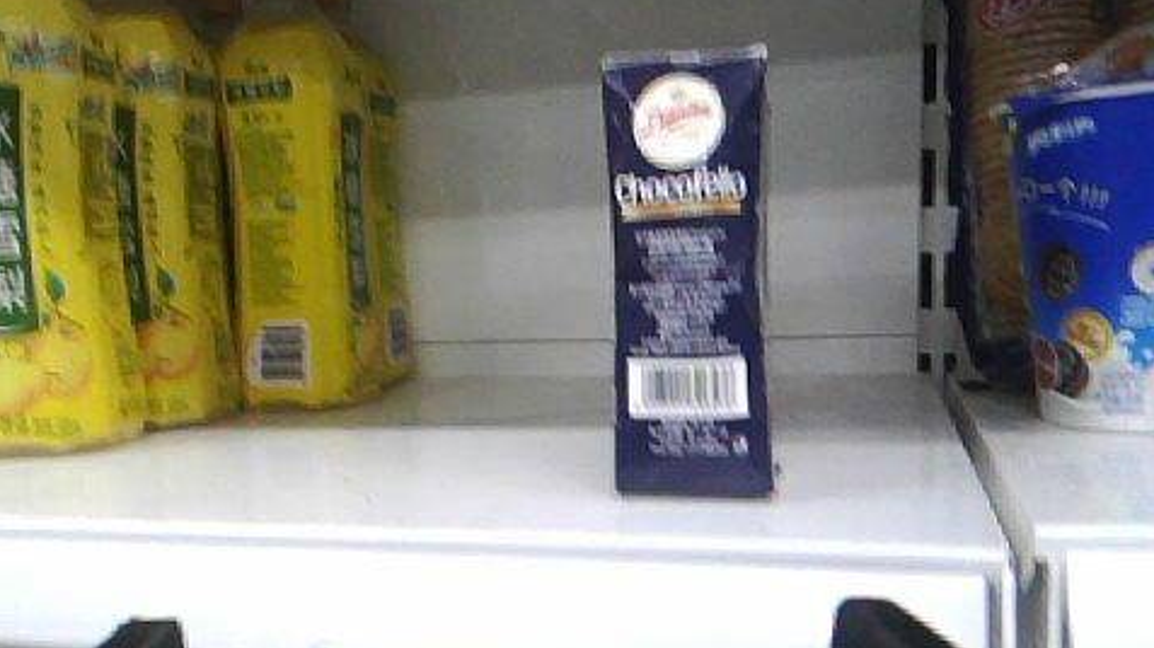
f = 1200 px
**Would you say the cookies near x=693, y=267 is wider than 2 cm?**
Yes.

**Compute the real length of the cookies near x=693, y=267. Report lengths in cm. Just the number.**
11.6

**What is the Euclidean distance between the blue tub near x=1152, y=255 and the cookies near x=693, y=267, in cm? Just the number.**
15.1

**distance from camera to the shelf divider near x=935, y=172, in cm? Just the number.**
56.9

